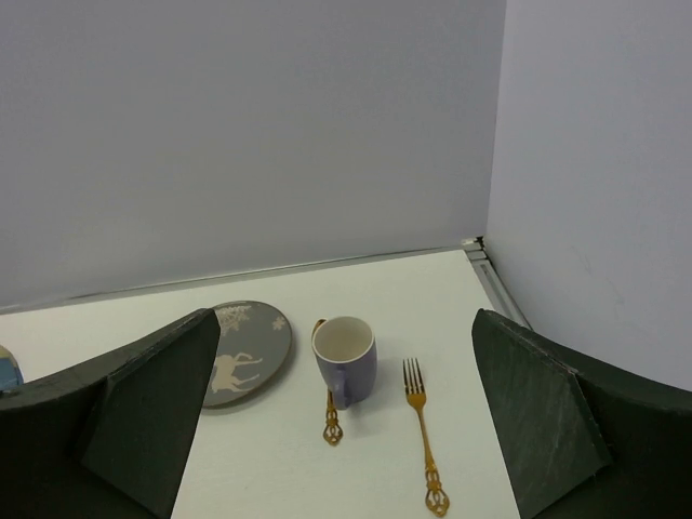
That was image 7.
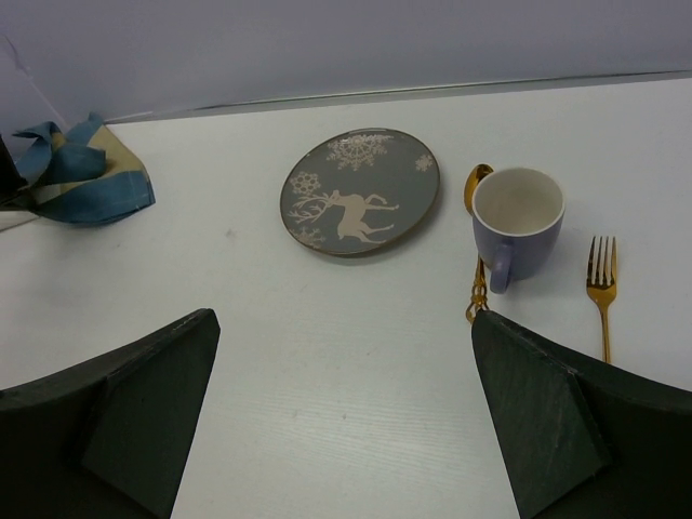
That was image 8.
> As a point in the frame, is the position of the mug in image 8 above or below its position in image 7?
above
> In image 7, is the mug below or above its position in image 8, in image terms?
below
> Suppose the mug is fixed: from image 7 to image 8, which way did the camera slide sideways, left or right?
left
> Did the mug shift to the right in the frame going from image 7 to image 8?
yes
